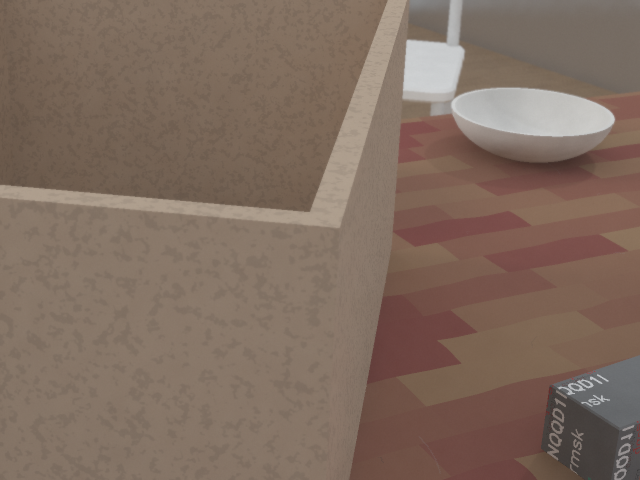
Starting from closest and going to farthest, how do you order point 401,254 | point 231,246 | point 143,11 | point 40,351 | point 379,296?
point 231,246 → point 40,351 → point 379,296 → point 143,11 → point 401,254

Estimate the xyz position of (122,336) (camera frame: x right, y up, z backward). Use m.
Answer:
(-0.064, -0.031, -0.387)

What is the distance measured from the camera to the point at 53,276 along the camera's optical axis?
0.382 metres

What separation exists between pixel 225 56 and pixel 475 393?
0.263 meters

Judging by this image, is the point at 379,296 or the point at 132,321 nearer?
the point at 132,321

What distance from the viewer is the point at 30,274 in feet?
1.255

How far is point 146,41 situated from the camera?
2.403ft

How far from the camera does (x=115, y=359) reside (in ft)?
1.283

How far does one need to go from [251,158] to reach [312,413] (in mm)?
382

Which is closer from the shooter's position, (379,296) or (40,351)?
(40,351)

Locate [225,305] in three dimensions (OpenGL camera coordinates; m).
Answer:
(-0.030, -0.021, -0.378)

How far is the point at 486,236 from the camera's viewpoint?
0.807 meters

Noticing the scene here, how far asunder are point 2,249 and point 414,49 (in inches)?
95.94

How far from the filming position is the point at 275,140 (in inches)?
29.40

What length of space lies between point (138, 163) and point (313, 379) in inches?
16.07

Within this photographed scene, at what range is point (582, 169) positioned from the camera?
94.1 cm

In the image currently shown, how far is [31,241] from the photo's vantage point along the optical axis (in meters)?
0.378

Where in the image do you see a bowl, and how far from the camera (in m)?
(531,119), 1.017 m
